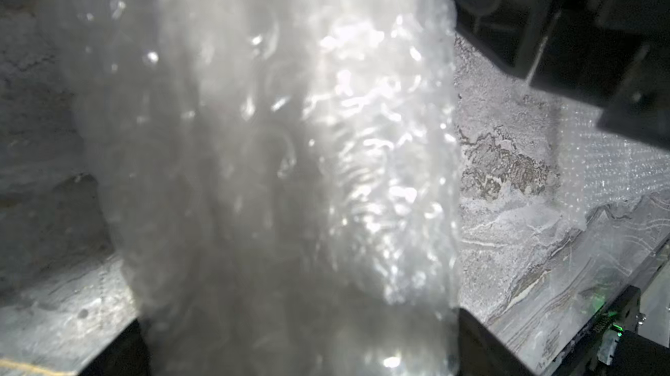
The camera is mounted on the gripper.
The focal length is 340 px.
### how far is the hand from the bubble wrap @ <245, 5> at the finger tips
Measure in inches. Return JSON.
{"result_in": 3.2}

